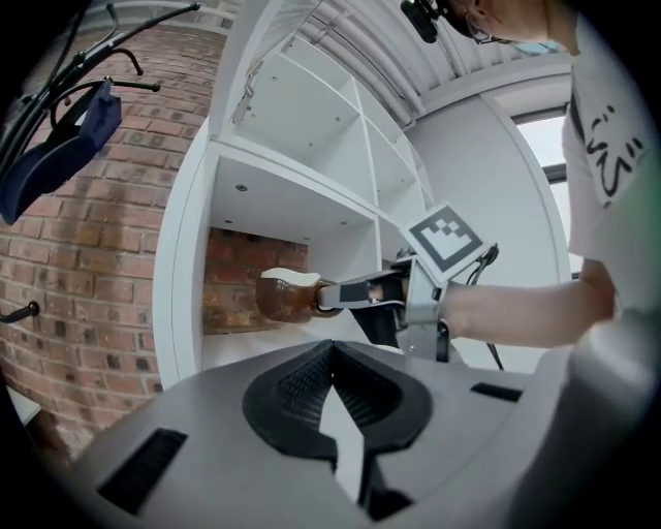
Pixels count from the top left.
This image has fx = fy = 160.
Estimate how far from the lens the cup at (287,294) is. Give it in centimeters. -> 19.0 cm
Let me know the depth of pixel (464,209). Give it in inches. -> 35.2 in
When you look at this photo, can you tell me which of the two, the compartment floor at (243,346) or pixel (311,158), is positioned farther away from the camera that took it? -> Pixel (311,158)
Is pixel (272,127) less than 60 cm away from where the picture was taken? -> Yes
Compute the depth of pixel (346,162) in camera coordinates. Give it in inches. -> 14.1 in
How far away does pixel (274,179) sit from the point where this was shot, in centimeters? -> 16.3 cm
